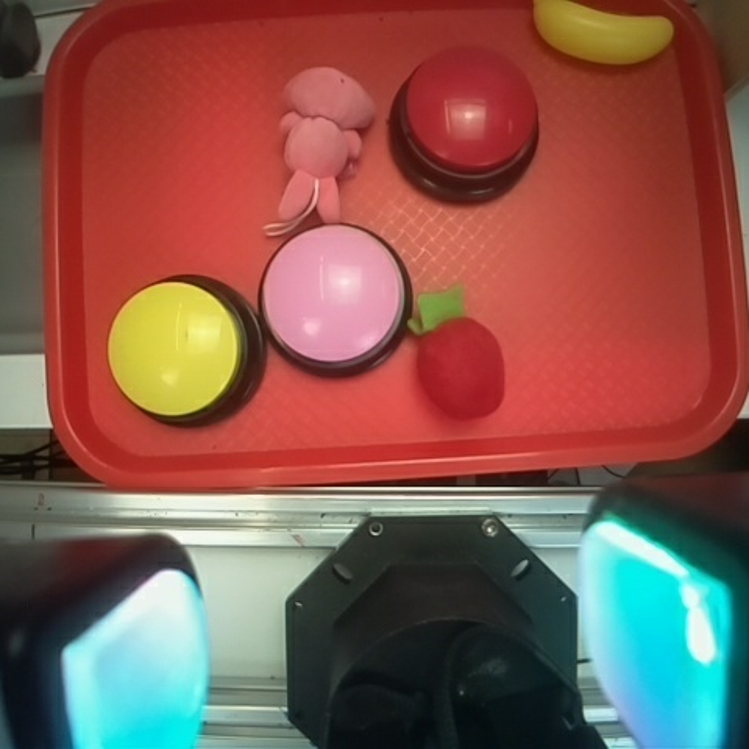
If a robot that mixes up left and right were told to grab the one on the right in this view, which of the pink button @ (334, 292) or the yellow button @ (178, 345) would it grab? The yellow button
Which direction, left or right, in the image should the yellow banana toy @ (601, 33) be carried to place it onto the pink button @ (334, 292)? Left
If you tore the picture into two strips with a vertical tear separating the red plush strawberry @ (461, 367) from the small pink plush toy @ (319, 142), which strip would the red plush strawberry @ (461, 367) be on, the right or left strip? Right
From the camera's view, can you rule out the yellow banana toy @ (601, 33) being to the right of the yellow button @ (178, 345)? No
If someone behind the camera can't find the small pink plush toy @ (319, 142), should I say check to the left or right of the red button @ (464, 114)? Left
